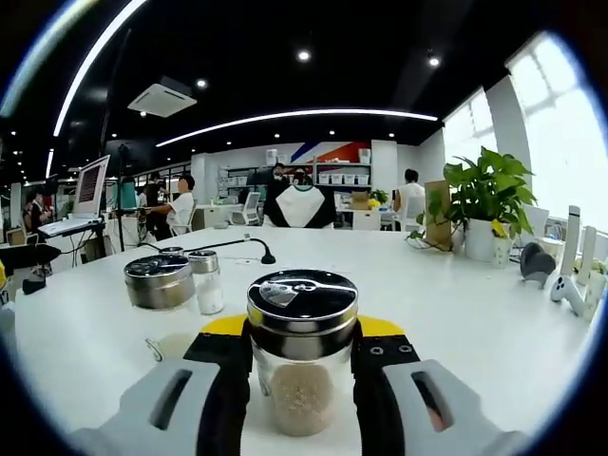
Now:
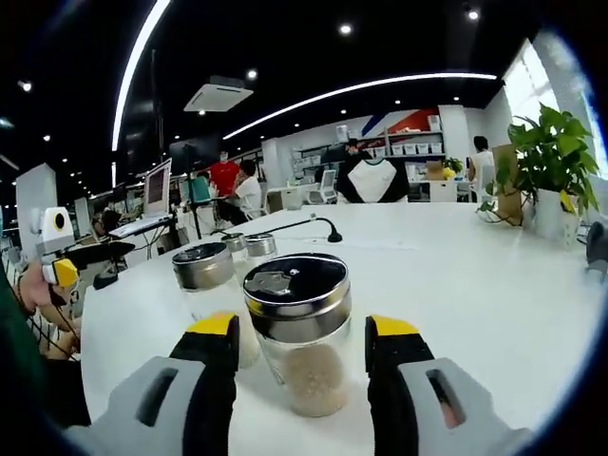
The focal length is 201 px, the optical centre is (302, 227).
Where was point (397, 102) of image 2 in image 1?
[331, 132]
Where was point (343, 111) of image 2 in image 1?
[277, 135]
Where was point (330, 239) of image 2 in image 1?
[263, 261]
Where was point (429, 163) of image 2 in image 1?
[355, 194]
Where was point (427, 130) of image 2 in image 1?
[357, 162]
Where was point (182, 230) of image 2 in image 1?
[107, 238]
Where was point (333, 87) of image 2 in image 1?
[276, 110]
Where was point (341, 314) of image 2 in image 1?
moved
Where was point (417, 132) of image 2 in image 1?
[346, 163]
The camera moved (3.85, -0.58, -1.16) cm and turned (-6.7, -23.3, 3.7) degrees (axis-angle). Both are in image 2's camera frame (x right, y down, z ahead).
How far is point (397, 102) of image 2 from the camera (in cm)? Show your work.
Match in image 1: (331, 132)
Lens distortion: too large to triangulate
Estimated depth: about 378.0 cm
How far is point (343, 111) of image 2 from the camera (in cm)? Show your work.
Match in image 1: (277, 135)
Lens distortion: too large to triangulate
Estimated depth: about 463.4 cm
